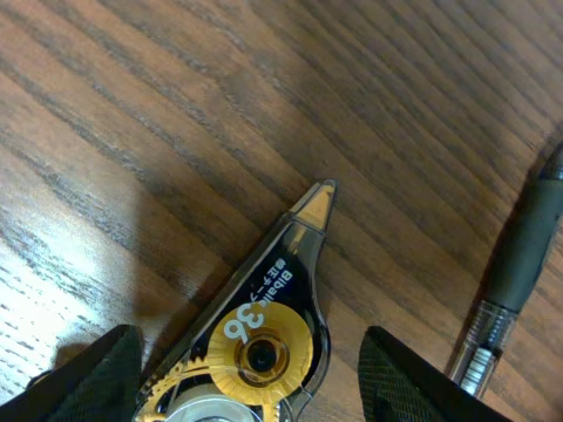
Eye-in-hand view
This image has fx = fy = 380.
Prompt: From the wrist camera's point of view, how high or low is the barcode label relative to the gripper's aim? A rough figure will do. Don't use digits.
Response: eighteen millimetres down

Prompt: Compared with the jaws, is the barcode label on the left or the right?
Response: right

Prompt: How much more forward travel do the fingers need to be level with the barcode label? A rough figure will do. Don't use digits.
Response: thirteen millimetres

